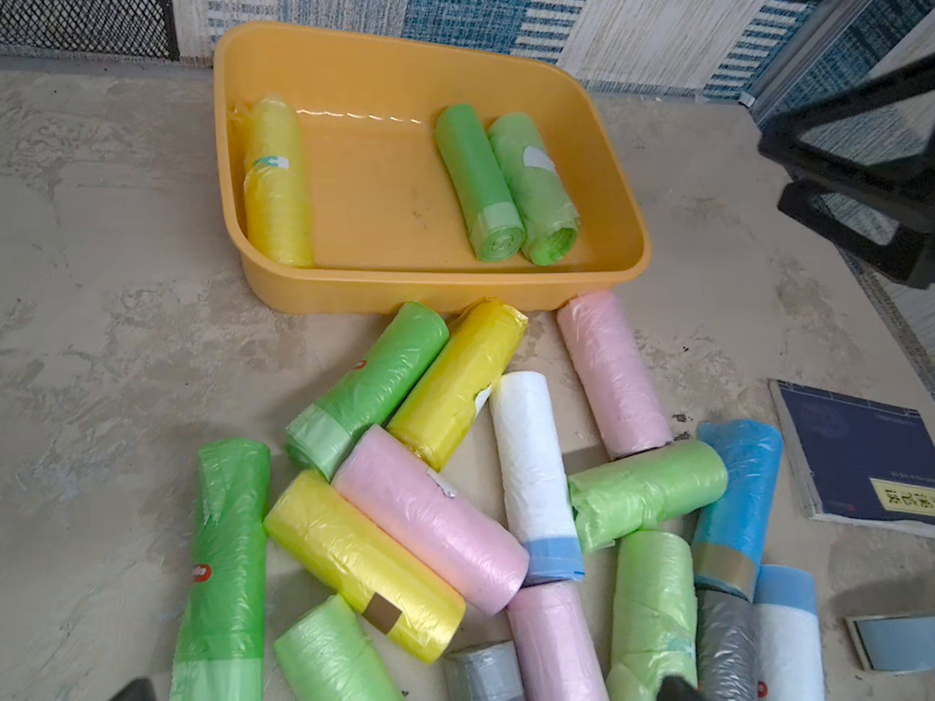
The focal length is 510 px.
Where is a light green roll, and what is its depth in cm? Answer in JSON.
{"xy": [490, 214], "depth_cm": 43.1}
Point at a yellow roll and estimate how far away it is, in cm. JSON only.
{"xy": [410, 604], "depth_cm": 29.7}
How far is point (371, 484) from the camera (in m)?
0.317
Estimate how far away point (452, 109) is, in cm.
47.9
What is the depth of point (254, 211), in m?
0.372
